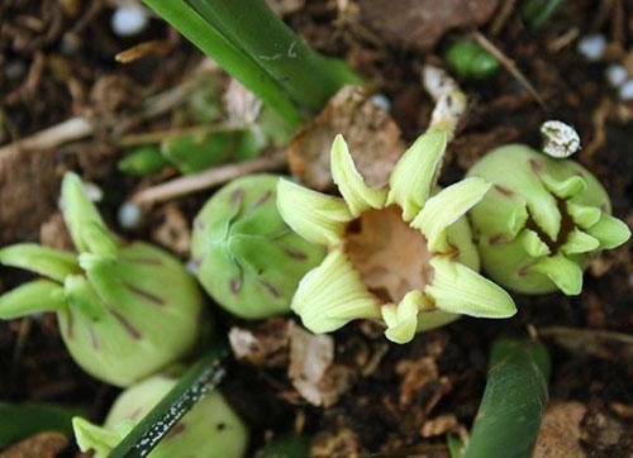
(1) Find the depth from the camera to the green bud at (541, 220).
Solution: 13.6 cm
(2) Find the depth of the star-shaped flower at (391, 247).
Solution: 14.1 cm
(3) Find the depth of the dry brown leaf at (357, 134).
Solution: 15.4 cm
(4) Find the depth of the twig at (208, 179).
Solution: 16.2 cm
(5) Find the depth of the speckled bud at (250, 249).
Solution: 13.9 cm
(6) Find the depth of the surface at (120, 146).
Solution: 16.8 cm
